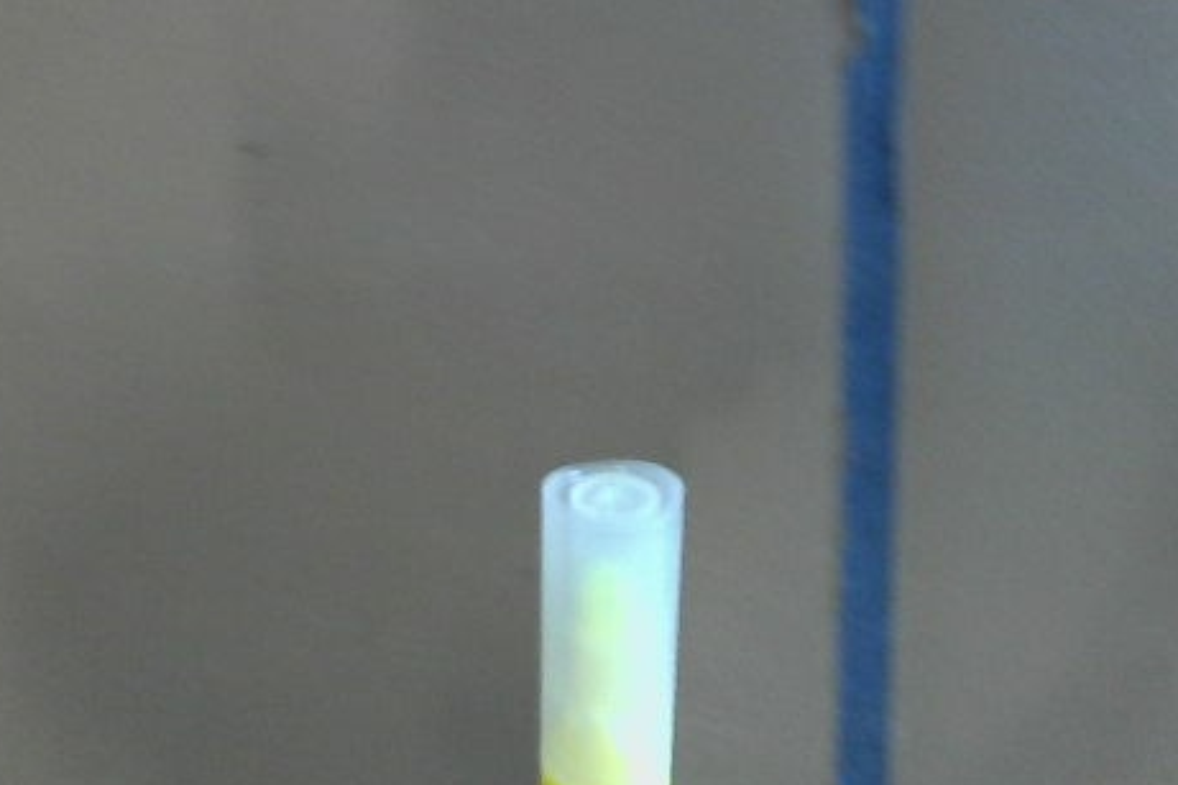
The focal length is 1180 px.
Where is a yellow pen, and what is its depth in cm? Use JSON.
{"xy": [609, 627], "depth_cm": 13.2}
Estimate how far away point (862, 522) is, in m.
0.215
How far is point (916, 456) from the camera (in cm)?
21.3
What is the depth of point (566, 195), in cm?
21.1
